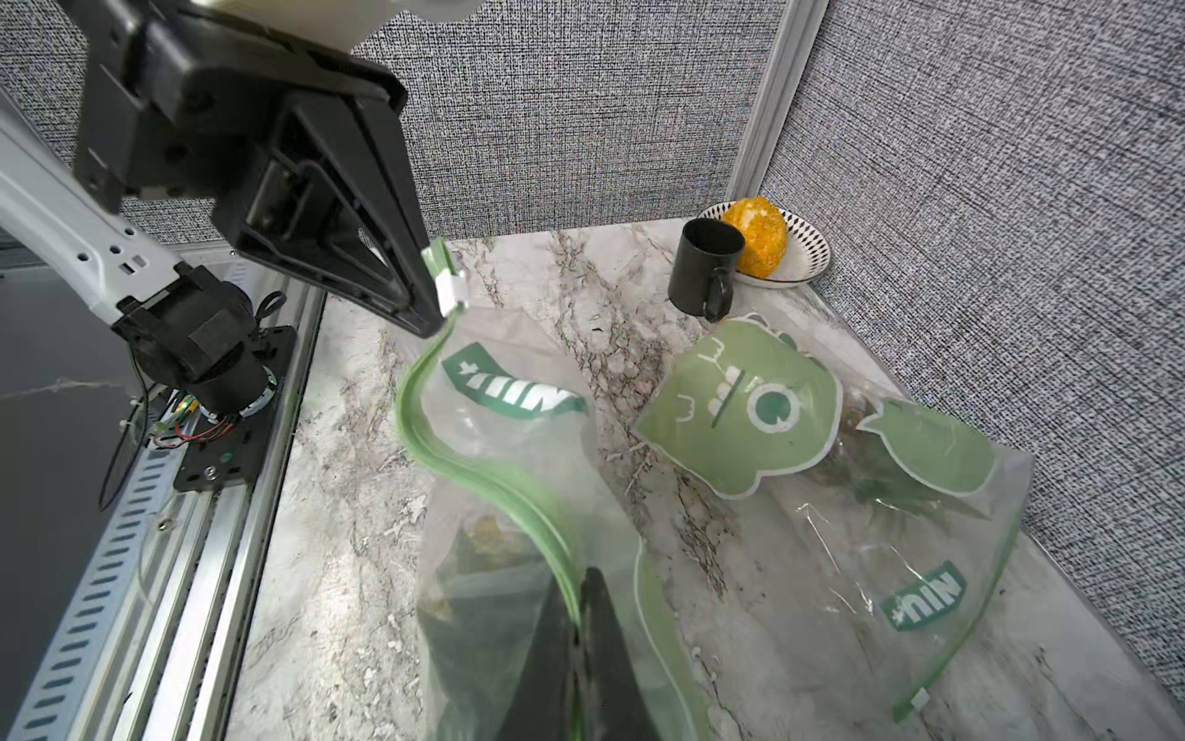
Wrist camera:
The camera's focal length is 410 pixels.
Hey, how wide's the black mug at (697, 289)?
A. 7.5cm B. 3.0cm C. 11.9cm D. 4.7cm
A

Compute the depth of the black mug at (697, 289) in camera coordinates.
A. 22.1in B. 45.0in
A

